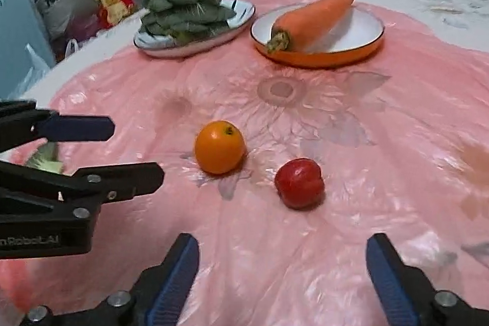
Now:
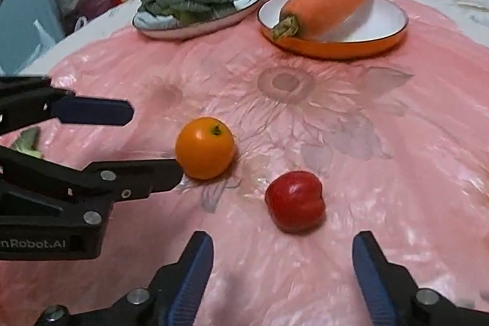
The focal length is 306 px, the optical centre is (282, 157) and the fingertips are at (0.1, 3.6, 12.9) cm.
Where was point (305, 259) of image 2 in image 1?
[312, 228]
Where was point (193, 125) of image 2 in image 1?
[209, 127]
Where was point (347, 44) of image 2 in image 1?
[331, 53]
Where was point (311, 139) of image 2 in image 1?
[308, 135]
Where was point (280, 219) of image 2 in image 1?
[288, 198]
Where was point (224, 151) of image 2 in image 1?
[236, 148]
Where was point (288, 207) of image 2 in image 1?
[295, 186]
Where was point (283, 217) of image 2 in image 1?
[291, 195]
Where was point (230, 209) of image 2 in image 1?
[245, 195]
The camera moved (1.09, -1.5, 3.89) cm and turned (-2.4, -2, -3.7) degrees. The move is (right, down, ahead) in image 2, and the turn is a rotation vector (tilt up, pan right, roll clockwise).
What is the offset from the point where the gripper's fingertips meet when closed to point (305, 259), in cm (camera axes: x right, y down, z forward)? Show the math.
Match in image 1: (312, 228)
Lens distortion: small
Corrected for the turn = (312, 228) rotated by (2.4, 2, 3.7) degrees = (318, 217)
Disparity in y = 217 - 259 = -42 px
Pixels from centre = 217 - 157 = 60 px
Depth = (focal length * move down - pixels from centre * move ahead) / disparity = (306 * (-1.5) - 60 * 3.89) / (-42) = (-459 - 233.4) / (-42) = -692.4 / (-42) = 16.5 cm
Right of the camera ~ 1.3 cm
Down from the camera ~ 5.7 cm
From the fingertips = (right, down, depth) - fingertips = (1.3, 5.7, 16.5) - (0.1, 3.6, 12.9) = (1.2, 2.1, 3.6) cm
Between the fingers? no
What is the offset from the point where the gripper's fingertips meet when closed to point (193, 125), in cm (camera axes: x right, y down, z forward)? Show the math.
Match in image 1: (209, 127)
Lens distortion: small
Corrected for the turn = (209, 127) rotated by (2.4, 2, 3.7) degrees = (222, 110)
Disparity in x = 222 - 193 = 29 px
Pixels from centre = 222 - 282 = -60 px
Depth = (focal length * move right - pixels from centre * move ahead) / disparity = (306 * 1.09 - (-60) * 3.89) / 29 = (333.54 - (-233.4)) / 29 = 566.94 / 29 = 19.5 cm
Right of the camera ~ -5.9 cm
Down from the camera ~ -2.2 cm
From the fingertips = (right, down, depth) - fingertips = (-5.9, -2.2, 19.5) - (0.1, 3.6, 12.9) = (-6.0, -5.8, 6.6) cm
Between the fingers? no
